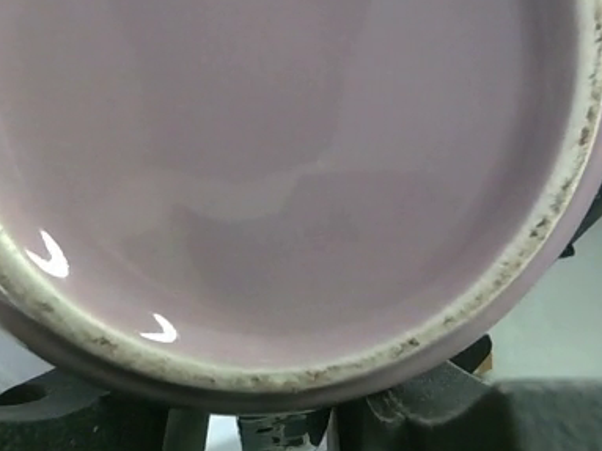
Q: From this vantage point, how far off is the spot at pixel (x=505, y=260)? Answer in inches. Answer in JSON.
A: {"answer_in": 2.8}
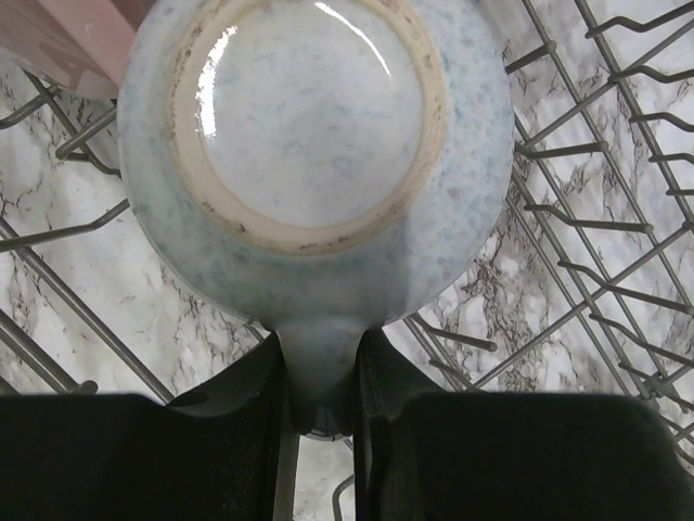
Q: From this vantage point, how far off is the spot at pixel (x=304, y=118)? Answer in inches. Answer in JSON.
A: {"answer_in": 3.6}
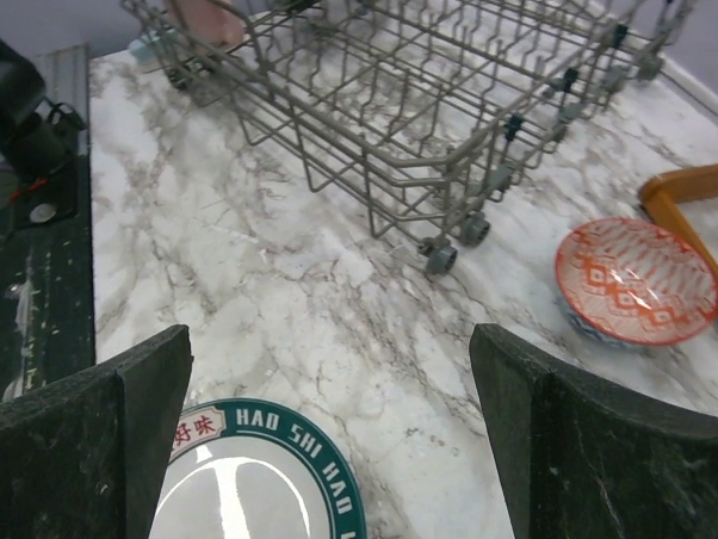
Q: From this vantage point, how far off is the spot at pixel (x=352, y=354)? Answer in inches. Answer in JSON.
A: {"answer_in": 16.2}
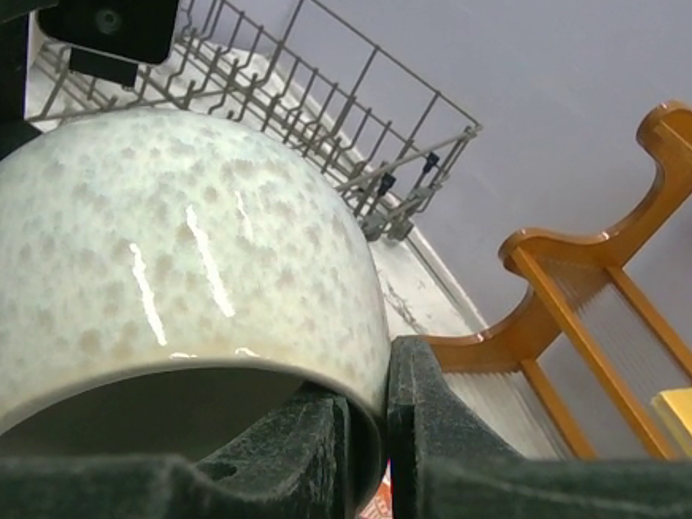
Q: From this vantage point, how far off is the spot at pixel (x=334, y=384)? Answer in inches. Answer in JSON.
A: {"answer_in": 4.2}
